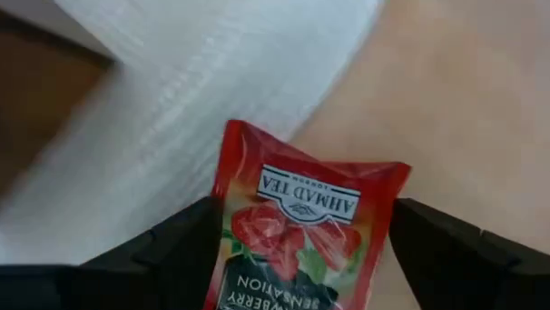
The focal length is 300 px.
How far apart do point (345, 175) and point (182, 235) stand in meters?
0.057

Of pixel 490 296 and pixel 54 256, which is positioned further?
pixel 54 256

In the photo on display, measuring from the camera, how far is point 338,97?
4.13 inches

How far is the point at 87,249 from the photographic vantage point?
10.1 cm

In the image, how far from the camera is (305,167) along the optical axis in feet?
0.332

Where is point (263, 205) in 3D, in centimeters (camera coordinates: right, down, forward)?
(-0.4, 1.7, 10.0)

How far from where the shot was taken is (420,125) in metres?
0.108

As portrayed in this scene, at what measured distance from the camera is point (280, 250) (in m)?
0.100

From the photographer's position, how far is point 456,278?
7.1 centimetres

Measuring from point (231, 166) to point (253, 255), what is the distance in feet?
0.100

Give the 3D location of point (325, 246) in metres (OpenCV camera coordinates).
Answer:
(0.017, 0.031, 0.101)

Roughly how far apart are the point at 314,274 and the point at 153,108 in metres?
0.078

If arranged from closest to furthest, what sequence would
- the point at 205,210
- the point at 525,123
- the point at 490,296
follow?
the point at 490,296 → the point at 205,210 → the point at 525,123

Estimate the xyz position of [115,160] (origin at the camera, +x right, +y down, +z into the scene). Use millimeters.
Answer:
(-54, 2, 99)

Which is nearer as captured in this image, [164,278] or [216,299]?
[164,278]

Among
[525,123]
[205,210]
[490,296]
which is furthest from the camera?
[525,123]

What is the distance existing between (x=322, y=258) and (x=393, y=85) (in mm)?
66

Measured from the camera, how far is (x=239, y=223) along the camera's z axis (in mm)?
99

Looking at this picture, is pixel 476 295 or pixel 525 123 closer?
pixel 476 295

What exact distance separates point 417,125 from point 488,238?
0.158 ft

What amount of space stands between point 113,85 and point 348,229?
0.301 feet

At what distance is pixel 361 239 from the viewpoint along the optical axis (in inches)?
4.04

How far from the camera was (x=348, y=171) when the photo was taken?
0.102m
